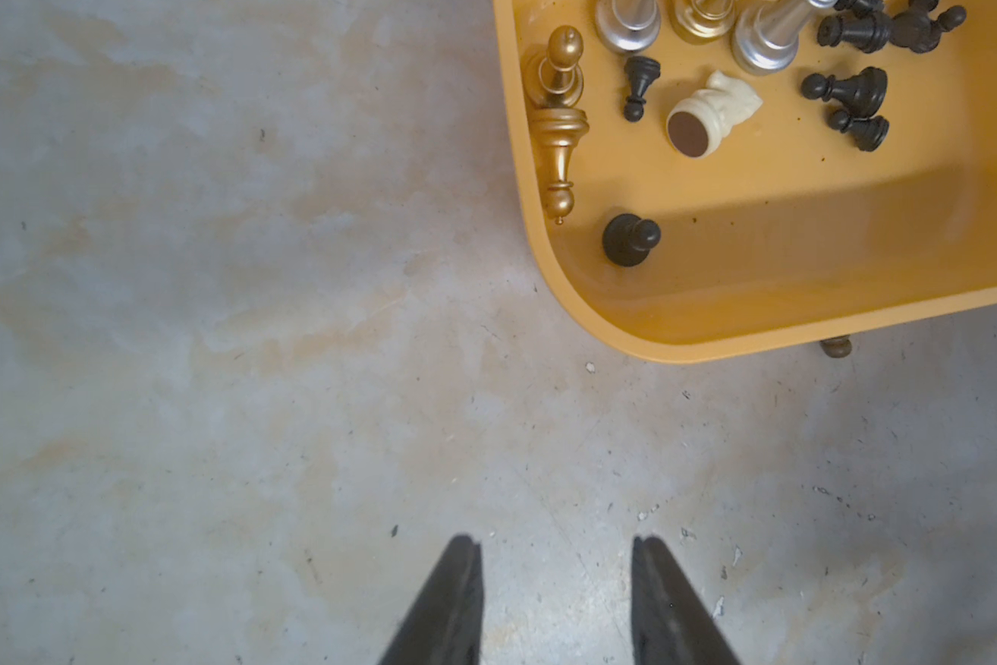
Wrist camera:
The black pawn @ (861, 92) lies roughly 229 mm from the fingertips.
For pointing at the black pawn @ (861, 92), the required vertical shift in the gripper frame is up.
